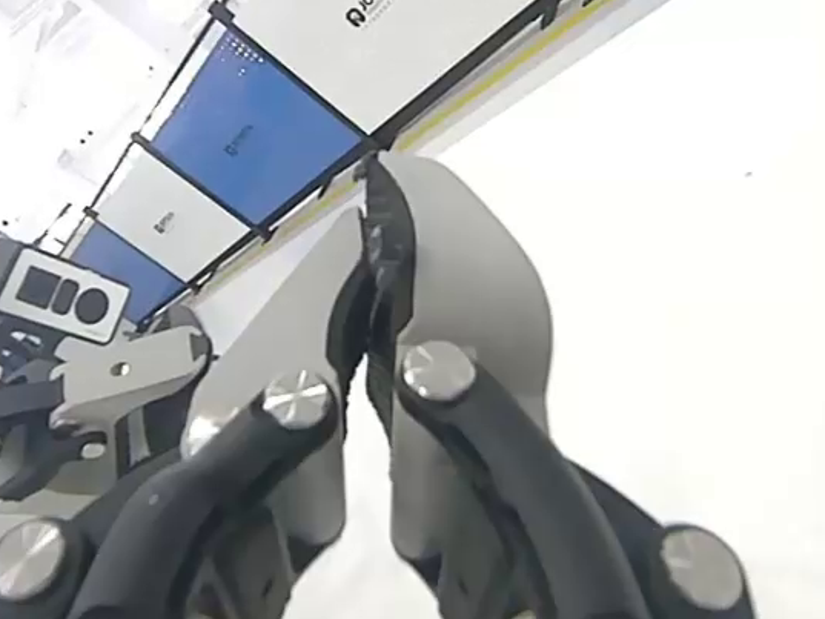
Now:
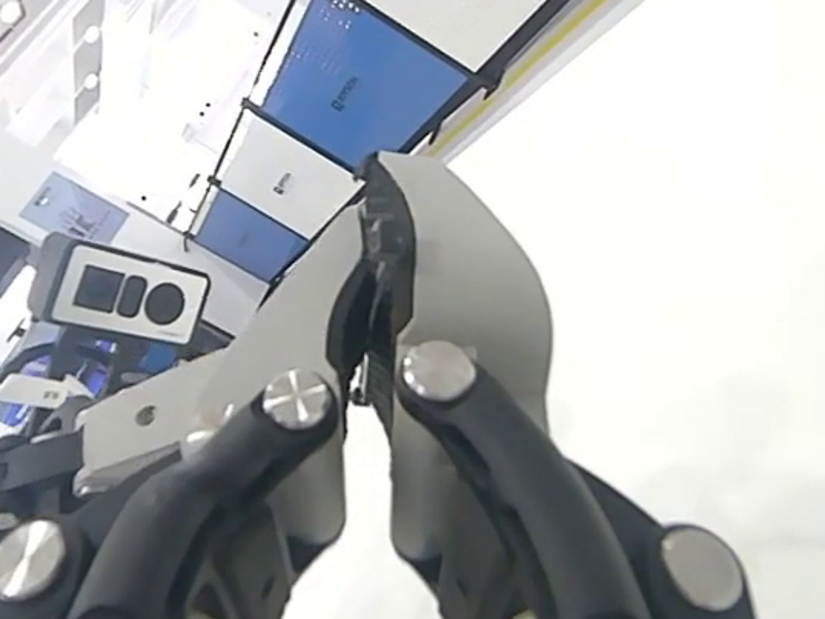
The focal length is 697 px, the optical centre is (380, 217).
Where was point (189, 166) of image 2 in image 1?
[62, 194]
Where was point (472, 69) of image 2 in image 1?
[366, 132]
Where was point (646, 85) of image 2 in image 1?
[530, 170]
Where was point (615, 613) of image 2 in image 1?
on the gripper
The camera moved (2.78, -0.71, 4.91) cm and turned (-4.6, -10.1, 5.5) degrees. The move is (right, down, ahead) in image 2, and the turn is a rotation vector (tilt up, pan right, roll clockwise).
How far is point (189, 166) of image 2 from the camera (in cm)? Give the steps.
In image 1: (62, 194)
Lens distortion: small
Corrected for the turn = (62, 194) rotated by (4.6, 10.1, -5.5) degrees = (196, 164)
Shift in x = 196 - 189 = 7 px, too small to triangulate
Estimated depth ~ 646.3 cm
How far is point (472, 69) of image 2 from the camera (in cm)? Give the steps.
In image 1: (366, 132)
Lens distortion: small
Corrected for the turn = (366, 132) rotated by (4.6, 10.1, -5.5) degrees = (479, 69)
Shift in x = 479 - 472 = 7 px, too small to triangulate
Estimated depth ~ 330.0 cm
